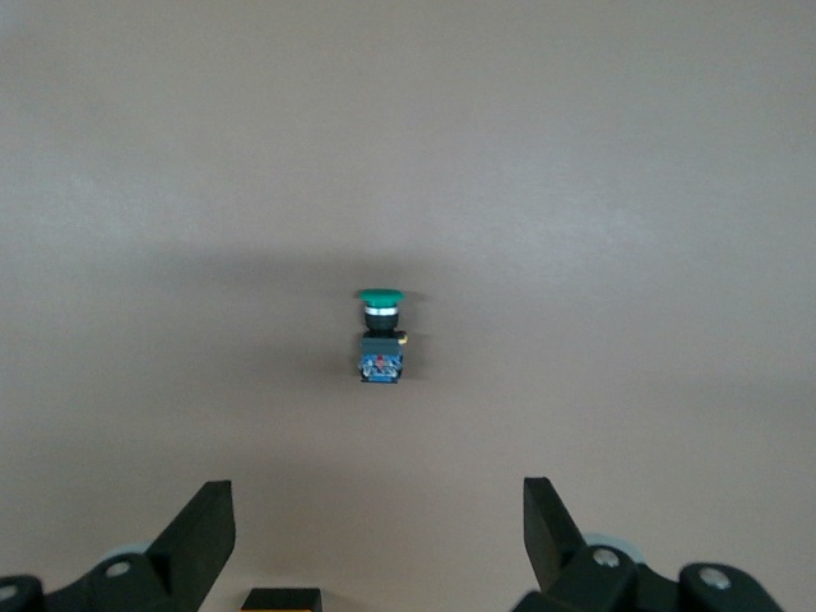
Pointing the TCP at the green cap means moving it in the image up.
Seen from the camera, the green cap lies at a depth of 0.411 meters.
Taken left-right from the claw, the green cap is located 0.014 meters to the left.
